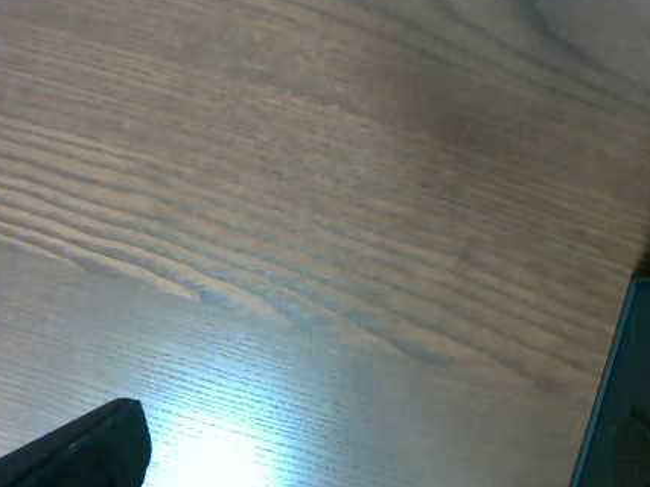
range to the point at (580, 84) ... 31.5 centimeters.
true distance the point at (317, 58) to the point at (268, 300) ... 16.0 centimeters.
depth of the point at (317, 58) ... 32.7 centimeters.
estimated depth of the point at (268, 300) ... 31.8 centimeters.
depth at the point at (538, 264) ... 30.8 centimeters.
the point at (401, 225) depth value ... 31.6 centimeters.
